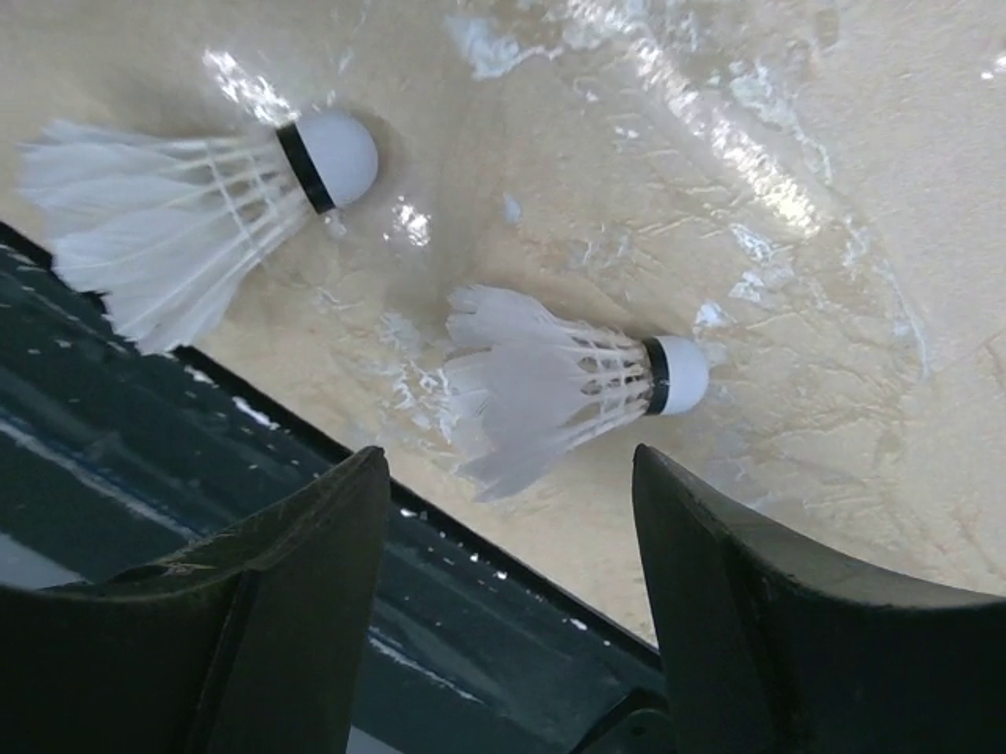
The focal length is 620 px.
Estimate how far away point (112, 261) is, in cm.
15.1
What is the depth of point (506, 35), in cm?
17.9
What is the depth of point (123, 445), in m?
0.23
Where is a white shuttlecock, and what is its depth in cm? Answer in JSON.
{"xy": [159, 223], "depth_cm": 15.5}
